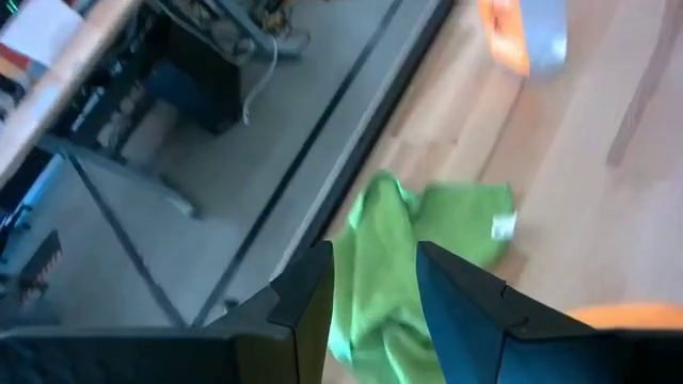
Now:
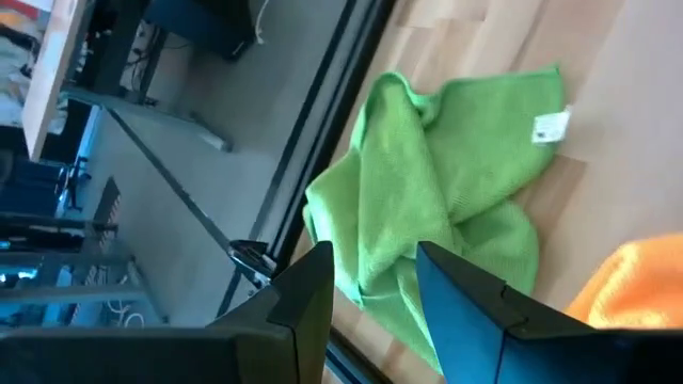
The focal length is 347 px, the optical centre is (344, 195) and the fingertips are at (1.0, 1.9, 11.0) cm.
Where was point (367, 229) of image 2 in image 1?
[361, 291]
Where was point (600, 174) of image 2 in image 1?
[538, 266]
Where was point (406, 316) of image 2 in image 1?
[389, 376]
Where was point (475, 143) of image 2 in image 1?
[449, 234]
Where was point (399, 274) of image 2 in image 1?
[385, 333]
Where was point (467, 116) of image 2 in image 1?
[443, 213]
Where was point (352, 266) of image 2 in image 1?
[345, 323]
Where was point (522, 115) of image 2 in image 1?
[483, 217]
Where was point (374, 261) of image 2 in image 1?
[365, 319]
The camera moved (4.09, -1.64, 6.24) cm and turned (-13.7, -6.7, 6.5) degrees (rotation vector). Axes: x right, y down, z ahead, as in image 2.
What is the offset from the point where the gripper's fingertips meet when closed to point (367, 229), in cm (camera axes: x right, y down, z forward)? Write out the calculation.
In image 1: (361, 291)
Lens distortion: small
Without the rotation = (361, 291) rotated by (13.7, 6.7, -6.5) degrees = (407, 202)
Disparity in x = 407 − 367 = 40 px
Pixels from centre = 407 − 344 = 63 px
Depth = (focal length × move right − pixels from centre × move ahead) / disparity = (347 × 4.09 − 63 × 6.24) / 40 = (1419.23 − 393.12) / 40 = 1026.11 / 40 = 25.7 cm
Right of the camera = (x − centre x) × depth / focal length = (367 − 344) × 25.7 / 347 = 1.7 cm
Down from the camera = (y − centre y) × depth / focal length = (229 − 195) × 25.7 / 347 = 2.5 cm
From the fingertips = (right, down, depth) − fingertips = (1.7, 2.5, 25.7) − (1.0, 1.9, 11.0) = (0.7, 0.6, 14.7) cm
Between the fingers? no
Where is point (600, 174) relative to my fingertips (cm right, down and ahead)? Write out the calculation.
In image 1: (538, 266)
Lens distortion: small
Without the rotation = (538, 266) rotated by (13.7, 6.7, -6.5) degrees = (595, 158)
Disparity in y = 158 − 174 = -16 px
Pixels from centre = 158 − 195 = -37 px
Depth = (focal length × move down − pixels from centre × move ahead) / disparity = (347 × (-1.64) − (-37) × 6.24) / (-16) = (-569.08 − (-230.88)) / (-16) = -338.2 / (-16) = 21.1 cm
Right of the camera ≈ 15.8 cm
Down from the camera ≈ -1.3 cm
From the fingertips = (right, down, depth) − fingertips = (15.8, -1.3, 21.1) − (1.0, 1.9, 11.0) = (14.8, -3.2, 10.1) cm
Between the fingers? no
